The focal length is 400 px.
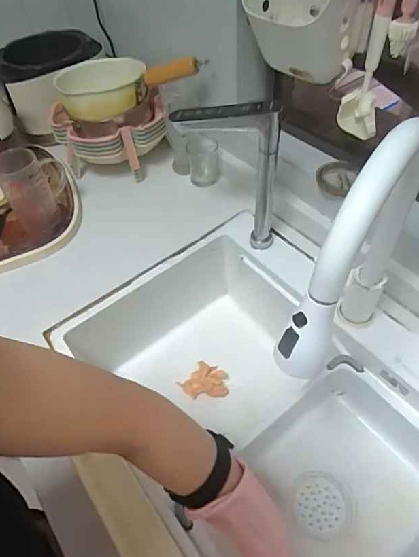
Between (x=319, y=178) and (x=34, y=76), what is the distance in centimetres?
66.5

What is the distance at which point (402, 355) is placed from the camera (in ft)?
2.017

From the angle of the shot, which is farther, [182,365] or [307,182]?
[182,365]

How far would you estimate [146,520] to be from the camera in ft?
1.619

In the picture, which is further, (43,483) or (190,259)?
(190,259)

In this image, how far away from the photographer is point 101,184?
0.908 metres

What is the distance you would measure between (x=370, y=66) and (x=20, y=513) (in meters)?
0.726

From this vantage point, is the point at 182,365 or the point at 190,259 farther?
the point at 182,365

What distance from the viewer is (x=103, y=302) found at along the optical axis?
702 millimetres

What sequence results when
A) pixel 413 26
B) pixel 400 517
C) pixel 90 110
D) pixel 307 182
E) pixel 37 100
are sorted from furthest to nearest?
pixel 37 100
pixel 90 110
pixel 307 182
pixel 400 517
pixel 413 26

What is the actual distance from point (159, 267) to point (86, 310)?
0.494ft

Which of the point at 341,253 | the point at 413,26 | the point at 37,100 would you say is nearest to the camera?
the point at 341,253

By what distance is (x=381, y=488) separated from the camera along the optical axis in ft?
2.037

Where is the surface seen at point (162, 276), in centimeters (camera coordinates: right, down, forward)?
(-8.6, -0.4, 73.4)

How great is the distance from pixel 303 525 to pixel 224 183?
647mm

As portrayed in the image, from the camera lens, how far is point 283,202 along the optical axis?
77.0cm

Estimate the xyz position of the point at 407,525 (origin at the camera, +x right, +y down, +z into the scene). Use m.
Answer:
(0.280, 0.350, 0.587)

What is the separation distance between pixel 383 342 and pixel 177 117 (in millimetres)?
472

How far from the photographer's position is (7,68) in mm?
891

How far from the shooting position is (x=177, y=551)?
481mm

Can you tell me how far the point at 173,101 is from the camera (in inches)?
31.43

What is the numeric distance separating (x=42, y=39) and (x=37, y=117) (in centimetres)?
21.9

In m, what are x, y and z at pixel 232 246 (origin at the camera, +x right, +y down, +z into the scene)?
(0.048, -0.068, 0.839)
